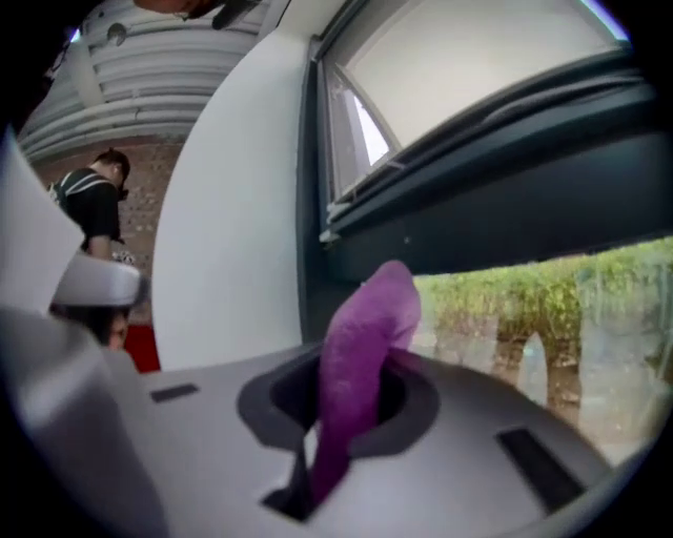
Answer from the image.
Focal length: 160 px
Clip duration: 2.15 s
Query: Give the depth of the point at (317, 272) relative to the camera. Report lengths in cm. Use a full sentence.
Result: In this image, the depth of the point at (317, 272) is roughly 26.5 cm.
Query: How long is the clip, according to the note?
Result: 2.15 s
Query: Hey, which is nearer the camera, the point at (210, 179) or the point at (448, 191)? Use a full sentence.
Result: Comparing the point at (210, 179) and the point at (448, 191), the smaller distance from the camera belongs to the point at (448, 191).
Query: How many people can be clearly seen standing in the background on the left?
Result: One person
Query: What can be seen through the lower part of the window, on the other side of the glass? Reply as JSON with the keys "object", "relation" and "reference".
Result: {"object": "green plants", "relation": "outside, behind", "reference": "window glass"}
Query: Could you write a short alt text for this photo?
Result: A wide-angle gripper view of a purple object near a window, with a person standing in the background by a brick wall.
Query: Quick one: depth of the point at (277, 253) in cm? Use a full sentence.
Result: Seen from the camera, the point at (277, 253) lies at a depth of 26.7 cm.
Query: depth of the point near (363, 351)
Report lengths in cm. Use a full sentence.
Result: The distance between the lens and the point near (363, 351) is 7.5 cm.
